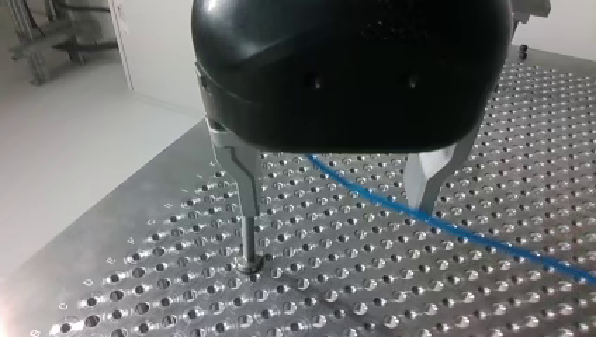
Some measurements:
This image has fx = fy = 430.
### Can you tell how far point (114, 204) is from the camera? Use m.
0.33

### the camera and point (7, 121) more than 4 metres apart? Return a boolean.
False

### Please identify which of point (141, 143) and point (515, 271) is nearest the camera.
point (515, 271)

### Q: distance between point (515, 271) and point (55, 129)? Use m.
1.70

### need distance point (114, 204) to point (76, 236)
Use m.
0.04

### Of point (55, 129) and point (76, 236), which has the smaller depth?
point (76, 236)

